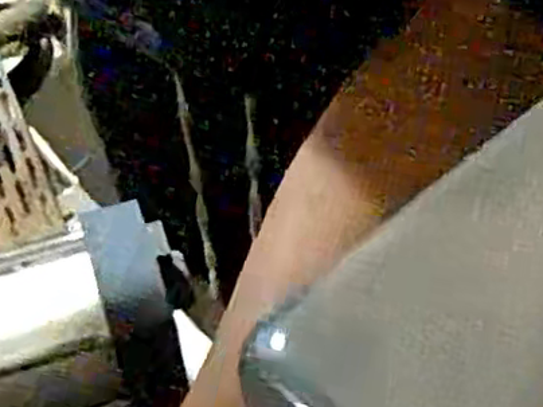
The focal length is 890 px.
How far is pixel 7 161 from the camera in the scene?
60.5 cm

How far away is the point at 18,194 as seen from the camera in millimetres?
588

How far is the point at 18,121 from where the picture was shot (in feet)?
2.07

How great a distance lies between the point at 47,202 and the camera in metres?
0.58

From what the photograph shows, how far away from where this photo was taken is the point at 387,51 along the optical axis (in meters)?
0.33

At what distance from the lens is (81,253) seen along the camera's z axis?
0.40m

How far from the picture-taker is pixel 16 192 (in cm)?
58.9

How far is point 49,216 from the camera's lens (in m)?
0.58

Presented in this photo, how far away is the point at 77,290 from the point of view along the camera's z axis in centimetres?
39.0
